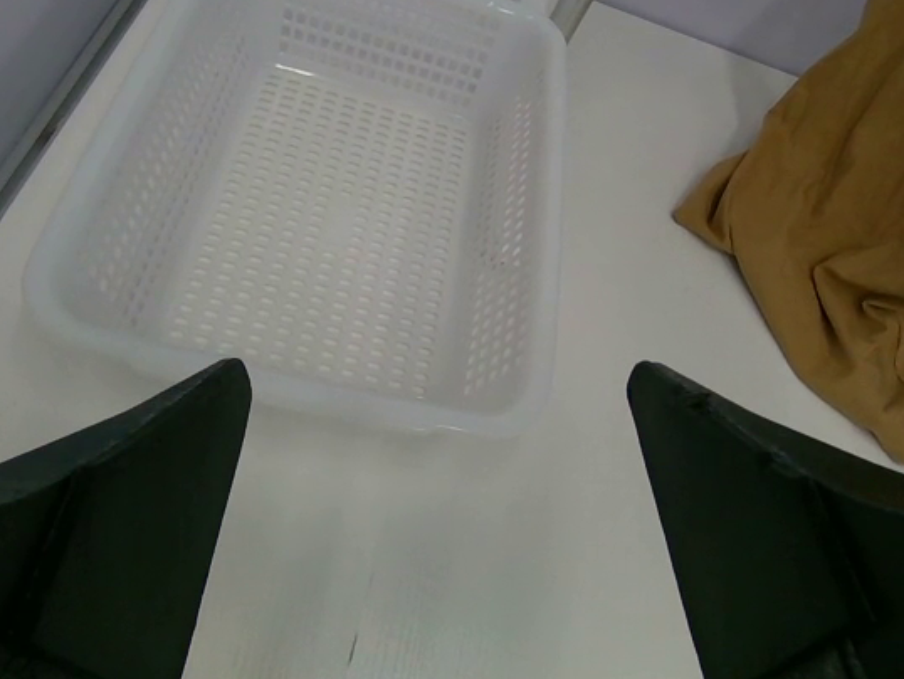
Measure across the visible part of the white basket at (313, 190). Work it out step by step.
Actual size ≈ 26.8 cm
Opposite edges: (104, 117), (556, 254)
Size in the image = √((556 - 104)² + (254 - 117)²) = 472 px
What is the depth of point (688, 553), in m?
0.12
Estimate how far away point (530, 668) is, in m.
0.37
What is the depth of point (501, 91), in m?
0.53
